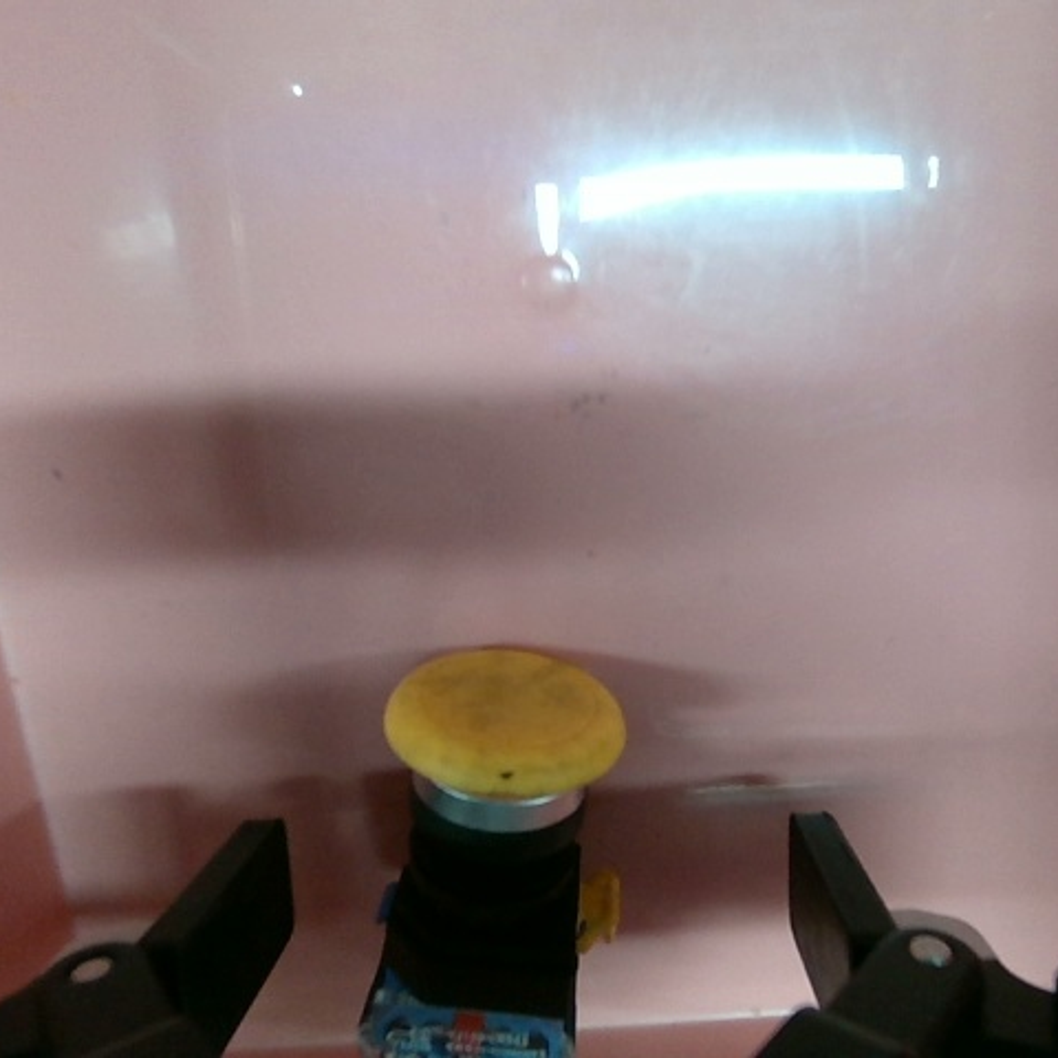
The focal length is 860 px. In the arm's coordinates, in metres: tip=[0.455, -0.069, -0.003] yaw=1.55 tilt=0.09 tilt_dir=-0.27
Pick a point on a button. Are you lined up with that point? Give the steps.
Button: at (501, 761)
Spot straight below the gripper: (542, 843)
Gap right in the picture: about -0.005 m
Gap up in the picture: about 0.027 m
Picture right, in the arm's axes = (cos(yaw), sin(yaw)) = (cos(1.55), sin(1.55)) = (0.021, 1.000)
Picture up, in the arm's axes = (-sin(yaw), cos(yaw)) = (-1.000, 0.021)
Move = gap right * picture right + gap up * picture up = -0.005 * (0.021, 1.000) + 0.027 * (-1.000, 0.021) = (-0.027, -0.004) m
Target = tip + move = (0.455, -0.069) + (-0.027, -0.004) = (0.428, -0.073) m
Length of the move = sqrt((-0.027)^2 + (-0.004)^2) = 0.027 m
Lined up (within 0.02 m)? 0.027 >= 0.02, so no
